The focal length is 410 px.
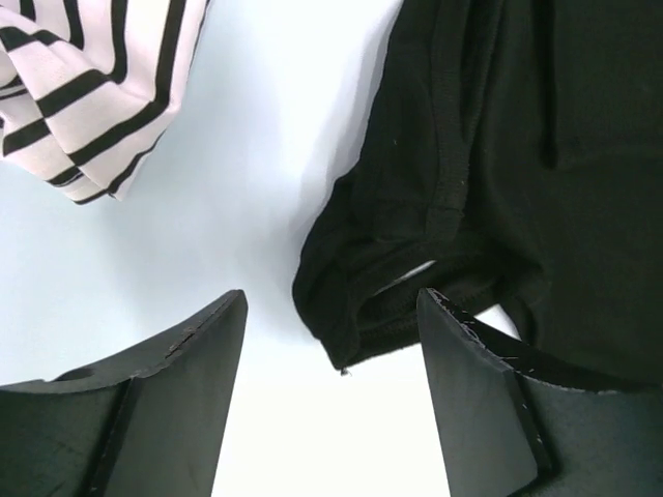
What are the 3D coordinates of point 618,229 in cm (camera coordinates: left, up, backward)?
(-16.7, 1.3, -23.6)

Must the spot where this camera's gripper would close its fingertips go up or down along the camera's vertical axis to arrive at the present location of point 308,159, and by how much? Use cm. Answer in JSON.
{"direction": "up", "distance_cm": 6.2}

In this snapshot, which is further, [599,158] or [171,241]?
[599,158]

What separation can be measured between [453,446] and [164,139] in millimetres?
168

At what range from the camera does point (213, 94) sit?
0.184 meters

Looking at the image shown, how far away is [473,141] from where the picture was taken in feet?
0.629

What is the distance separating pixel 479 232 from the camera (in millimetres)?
206

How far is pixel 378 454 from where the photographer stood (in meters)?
0.222

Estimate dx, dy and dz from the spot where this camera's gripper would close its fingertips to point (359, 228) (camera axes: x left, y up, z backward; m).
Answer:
(-0.014, 0.029, -0.050)

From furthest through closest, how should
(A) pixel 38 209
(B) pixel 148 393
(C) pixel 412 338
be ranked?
(C) pixel 412 338 → (A) pixel 38 209 → (B) pixel 148 393

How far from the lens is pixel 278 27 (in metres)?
0.187

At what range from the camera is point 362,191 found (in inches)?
7.74

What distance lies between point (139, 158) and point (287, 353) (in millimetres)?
113

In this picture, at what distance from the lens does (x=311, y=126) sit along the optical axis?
0.195 metres

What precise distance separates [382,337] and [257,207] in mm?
90

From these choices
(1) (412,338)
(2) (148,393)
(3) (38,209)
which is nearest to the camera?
(2) (148,393)

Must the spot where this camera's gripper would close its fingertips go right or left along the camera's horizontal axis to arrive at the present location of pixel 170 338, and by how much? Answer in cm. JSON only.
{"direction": "left", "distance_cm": 3.8}

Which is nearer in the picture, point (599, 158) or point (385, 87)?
point (385, 87)

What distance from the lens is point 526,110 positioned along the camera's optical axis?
21.4 centimetres

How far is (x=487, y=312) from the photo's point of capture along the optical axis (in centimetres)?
22.6

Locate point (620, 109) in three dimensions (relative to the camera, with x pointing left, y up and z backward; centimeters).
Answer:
(-16.0, 8.0, -22.5)

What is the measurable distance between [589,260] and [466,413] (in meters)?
0.184

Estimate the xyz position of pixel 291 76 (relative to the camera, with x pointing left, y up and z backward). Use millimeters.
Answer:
(21, 83, -190)

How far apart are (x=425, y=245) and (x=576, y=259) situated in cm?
9.7

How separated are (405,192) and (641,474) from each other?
162 mm

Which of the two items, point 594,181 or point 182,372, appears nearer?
point 182,372

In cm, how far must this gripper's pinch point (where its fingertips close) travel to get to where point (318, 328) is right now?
4.5
